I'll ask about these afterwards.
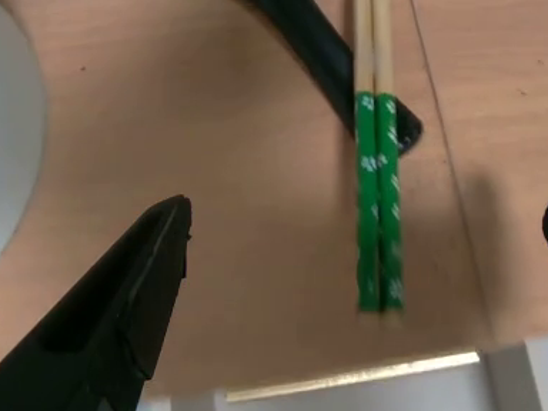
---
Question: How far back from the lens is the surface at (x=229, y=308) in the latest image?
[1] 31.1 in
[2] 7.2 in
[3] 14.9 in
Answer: [2] 7.2 in

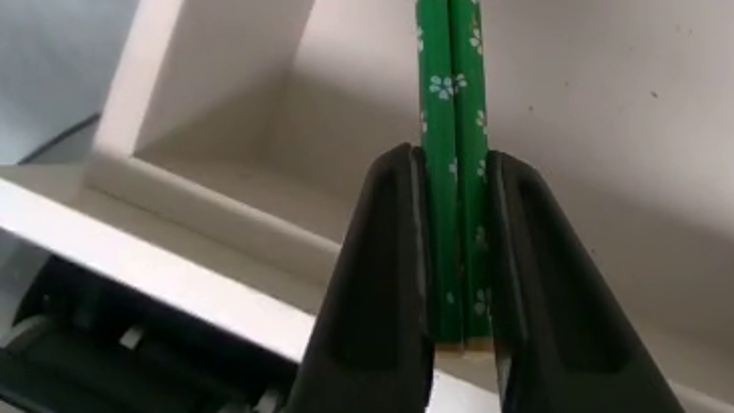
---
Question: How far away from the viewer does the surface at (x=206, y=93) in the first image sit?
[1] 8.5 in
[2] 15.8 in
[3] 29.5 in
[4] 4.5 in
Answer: [1] 8.5 in

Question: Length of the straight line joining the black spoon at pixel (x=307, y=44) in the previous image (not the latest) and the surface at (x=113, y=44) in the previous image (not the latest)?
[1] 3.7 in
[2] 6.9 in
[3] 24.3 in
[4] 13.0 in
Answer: [1] 3.7 in

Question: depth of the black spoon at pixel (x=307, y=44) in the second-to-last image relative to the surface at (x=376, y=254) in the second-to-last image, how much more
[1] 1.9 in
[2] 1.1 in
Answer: [2] 1.1 in

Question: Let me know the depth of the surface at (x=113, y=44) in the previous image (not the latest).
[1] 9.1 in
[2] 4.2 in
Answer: [1] 9.1 in

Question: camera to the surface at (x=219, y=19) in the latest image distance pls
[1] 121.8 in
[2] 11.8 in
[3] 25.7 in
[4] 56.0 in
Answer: [2] 11.8 in

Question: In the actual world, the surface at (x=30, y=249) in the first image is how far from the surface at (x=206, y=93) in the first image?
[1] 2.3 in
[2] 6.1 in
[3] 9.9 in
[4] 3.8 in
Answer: [4] 3.8 in

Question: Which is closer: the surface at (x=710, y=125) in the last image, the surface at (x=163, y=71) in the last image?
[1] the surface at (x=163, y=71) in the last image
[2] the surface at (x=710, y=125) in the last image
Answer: [1] the surface at (x=163, y=71) in the last image

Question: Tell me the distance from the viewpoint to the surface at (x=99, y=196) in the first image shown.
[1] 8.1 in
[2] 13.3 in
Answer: [1] 8.1 in

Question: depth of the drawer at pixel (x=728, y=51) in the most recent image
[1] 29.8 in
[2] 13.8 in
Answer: [2] 13.8 in

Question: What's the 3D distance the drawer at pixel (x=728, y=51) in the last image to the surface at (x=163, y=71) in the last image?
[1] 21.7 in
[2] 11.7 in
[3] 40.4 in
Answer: [2] 11.7 in

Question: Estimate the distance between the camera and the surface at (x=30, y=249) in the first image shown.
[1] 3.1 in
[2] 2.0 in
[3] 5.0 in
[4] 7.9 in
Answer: [4] 7.9 in

